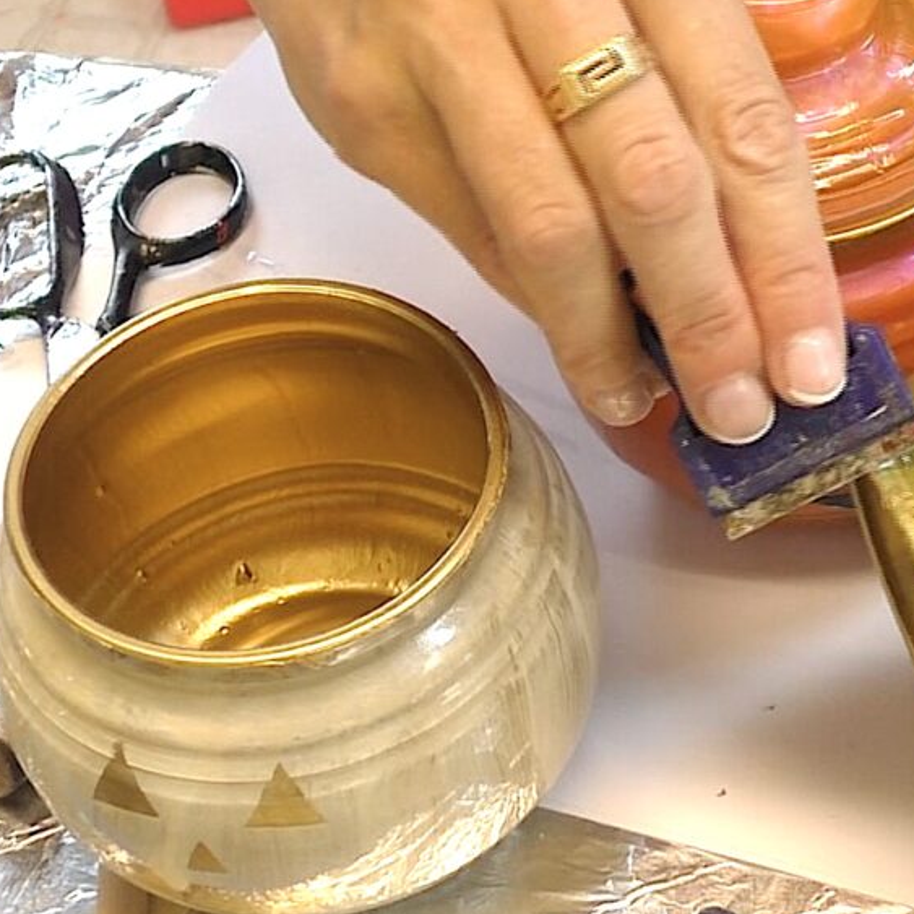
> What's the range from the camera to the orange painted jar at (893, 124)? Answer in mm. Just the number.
585
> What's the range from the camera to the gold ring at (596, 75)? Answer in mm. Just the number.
510
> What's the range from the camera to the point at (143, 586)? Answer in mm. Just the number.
592
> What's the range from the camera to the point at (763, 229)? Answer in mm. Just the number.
521
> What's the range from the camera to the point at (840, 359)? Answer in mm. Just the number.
526
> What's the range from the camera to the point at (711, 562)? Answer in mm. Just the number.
627
